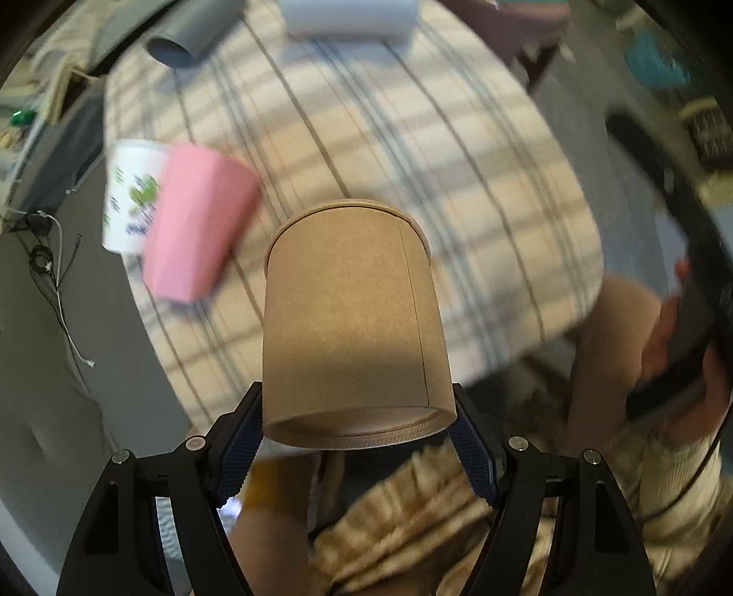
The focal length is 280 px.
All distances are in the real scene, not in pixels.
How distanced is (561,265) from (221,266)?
0.824 feet

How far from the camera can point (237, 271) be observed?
0.188 m

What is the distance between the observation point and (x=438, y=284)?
178 millimetres

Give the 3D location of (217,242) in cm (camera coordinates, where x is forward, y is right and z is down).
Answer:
(15.5, -8.5, -4.4)

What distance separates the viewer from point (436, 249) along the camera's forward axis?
0.175m

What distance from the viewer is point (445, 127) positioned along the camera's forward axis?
0.162 meters

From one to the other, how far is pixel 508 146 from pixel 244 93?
21.4 centimetres

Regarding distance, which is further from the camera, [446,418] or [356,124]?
[356,124]

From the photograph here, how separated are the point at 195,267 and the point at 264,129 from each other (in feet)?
0.384

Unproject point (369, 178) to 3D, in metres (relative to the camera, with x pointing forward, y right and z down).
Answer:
(0.172, 0.009, -0.090)

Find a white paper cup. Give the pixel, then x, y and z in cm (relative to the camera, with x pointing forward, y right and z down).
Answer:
(131, 193), at (13.3, -15.3, -8.2)

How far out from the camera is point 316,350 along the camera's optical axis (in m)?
0.085

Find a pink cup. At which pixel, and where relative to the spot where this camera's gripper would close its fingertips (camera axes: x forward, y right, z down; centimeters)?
(197,225), offset (0.6, -9.0, -8.5)

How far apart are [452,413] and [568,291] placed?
158mm

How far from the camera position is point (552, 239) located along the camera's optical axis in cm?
16.5

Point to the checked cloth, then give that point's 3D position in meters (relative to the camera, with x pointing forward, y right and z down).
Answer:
[412,151], at (0.167, 0.039, -0.110)

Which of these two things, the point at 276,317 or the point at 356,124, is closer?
the point at 276,317

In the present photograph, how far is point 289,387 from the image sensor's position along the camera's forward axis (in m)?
0.085

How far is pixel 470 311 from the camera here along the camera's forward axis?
0.179 meters

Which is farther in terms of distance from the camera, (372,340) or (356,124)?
(356,124)

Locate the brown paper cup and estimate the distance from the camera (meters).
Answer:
[353, 317], 0.088 meters
